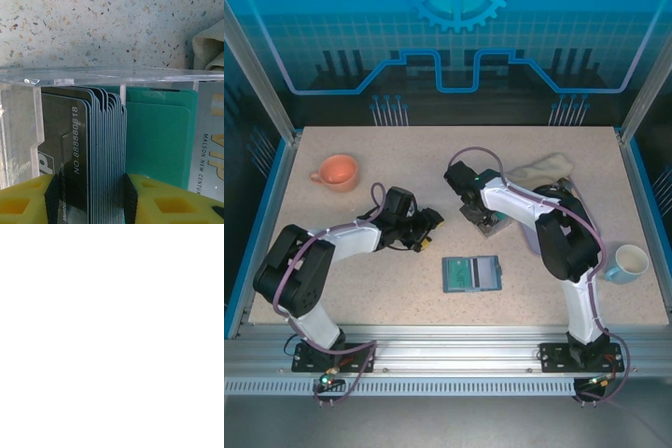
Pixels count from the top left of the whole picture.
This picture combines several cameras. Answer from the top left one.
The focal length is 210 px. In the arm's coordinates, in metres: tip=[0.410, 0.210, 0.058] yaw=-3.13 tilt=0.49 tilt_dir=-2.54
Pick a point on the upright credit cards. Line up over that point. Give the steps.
Upright credit cards: at (97, 147)
Where the gripper would land: (90, 184)
Offset right in the image: about 0.000 m
Offset up in the image: about 0.021 m
Image right, in the arm's axes = (cos(yaw), sin(yaw)) = (cos(-3.13), sin(-3.13)) = (-1.000, -0.012)
Image up, in the arm's axes = (-sin(yaw), cos(yaw)) = (0.012, -1.000)
Move = offset right * image right + offset up * image up = 0.000 * (-1.000, -0.012) + 0.021 * (0.012, -1.000) = (0.000, -0.021) m
Target = tip + move = (0.410, 0.210) + (0.000, -0.021) = (0.410, 0.189) m
Distance to move = sqrt(0.000^2 + (-0.021)^2) = 0.021 m
Already lined up (within 0.02 m)? 0.021 >= 0.02, so no
